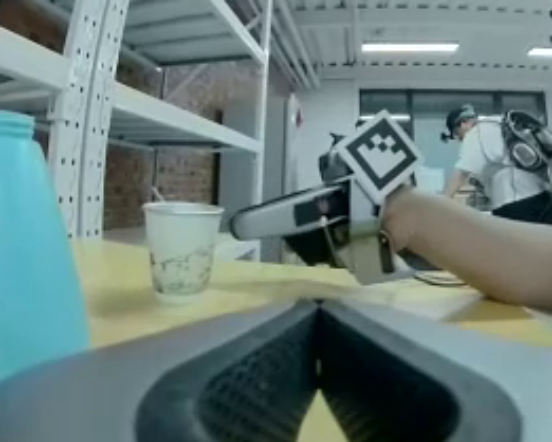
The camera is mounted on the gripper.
**Distance of point (193, 172) from the lens? Use meters.**
2.15 m.

**Distance of point (41, 127) from the lens? Use meters.**
0.92 m.

**Distance of point (428, 134) from the lens? Use meters.**
4.35 m.

**Distance of point (506, 13) from the lens? Use meters.**
2.52 m.

